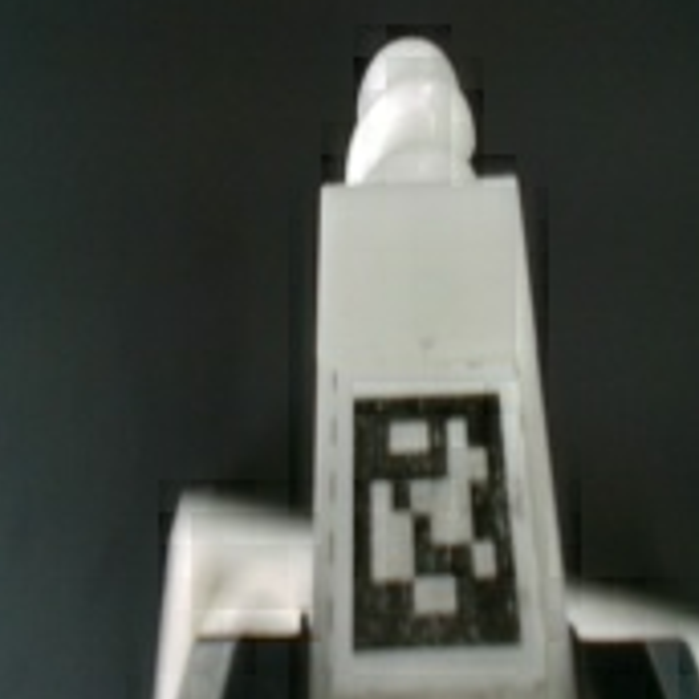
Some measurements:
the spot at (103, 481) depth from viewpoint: 221 mm
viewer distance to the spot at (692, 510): 207 mm
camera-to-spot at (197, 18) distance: 227 mm
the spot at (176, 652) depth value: 189 mm
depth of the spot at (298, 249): 220 mm
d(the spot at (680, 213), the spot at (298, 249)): 130 mm
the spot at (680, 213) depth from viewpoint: 212 mm
